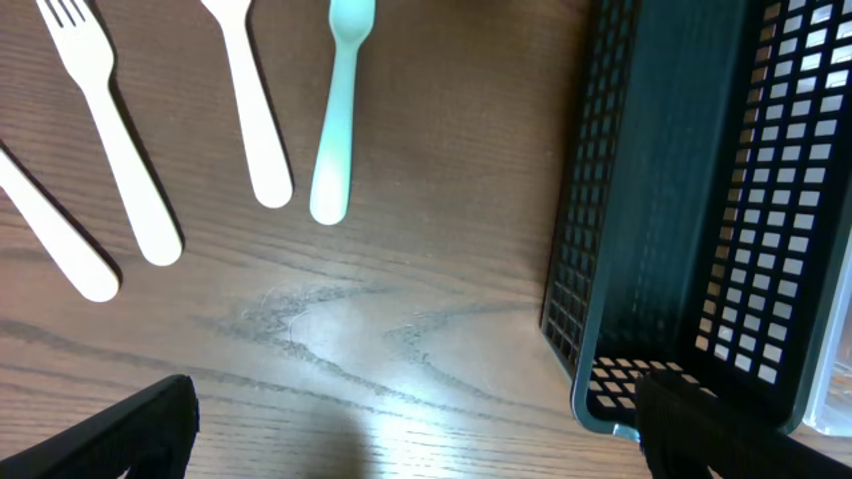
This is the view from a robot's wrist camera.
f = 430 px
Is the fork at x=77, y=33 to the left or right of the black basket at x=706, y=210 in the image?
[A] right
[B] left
B
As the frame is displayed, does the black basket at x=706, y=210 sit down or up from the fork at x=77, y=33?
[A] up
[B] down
B
